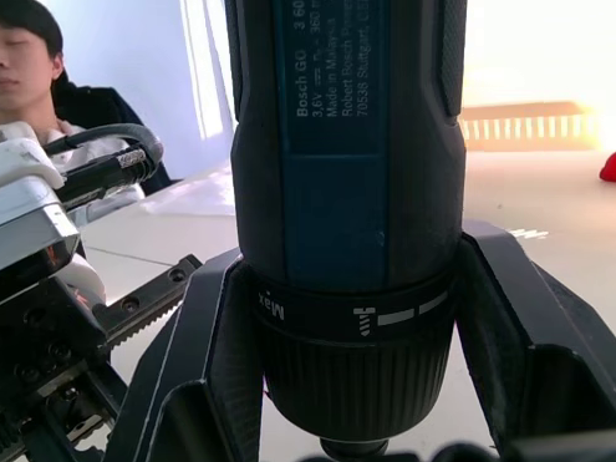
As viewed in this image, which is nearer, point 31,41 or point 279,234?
point 279,234

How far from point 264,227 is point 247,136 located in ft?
0.04

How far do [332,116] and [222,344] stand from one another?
0.04m

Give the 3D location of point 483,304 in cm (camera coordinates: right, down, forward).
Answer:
(2.5, 1.1, 7.1)

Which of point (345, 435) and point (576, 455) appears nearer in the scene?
point (576, 455)

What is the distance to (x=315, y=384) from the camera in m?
0.08

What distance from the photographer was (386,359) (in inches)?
3.07

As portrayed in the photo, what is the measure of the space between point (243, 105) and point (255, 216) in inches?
0.65

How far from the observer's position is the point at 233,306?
76 millimetres

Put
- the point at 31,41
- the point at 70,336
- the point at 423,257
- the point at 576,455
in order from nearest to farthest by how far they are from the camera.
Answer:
the point at 576,455
the point at 423,257
the point at 70,336
the point at 31,41

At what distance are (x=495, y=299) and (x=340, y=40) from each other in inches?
1.59

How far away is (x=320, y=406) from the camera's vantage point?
8.5 cm

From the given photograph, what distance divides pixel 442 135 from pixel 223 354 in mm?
43

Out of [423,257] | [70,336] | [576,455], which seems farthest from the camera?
[70,336]

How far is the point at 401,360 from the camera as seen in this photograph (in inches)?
3.11

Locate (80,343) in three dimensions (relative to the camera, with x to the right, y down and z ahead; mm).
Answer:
(-67, 33, 142)

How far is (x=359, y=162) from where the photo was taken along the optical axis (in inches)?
2.63

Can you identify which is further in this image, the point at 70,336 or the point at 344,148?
the point at 70,336

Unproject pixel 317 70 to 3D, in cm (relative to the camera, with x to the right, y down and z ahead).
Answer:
(0.1, -2.1, 6.4)

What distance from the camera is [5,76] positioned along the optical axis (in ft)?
2.89

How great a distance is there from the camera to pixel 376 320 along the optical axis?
75 mm

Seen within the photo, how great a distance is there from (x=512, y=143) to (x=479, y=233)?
48.3cm

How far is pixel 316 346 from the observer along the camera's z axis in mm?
78
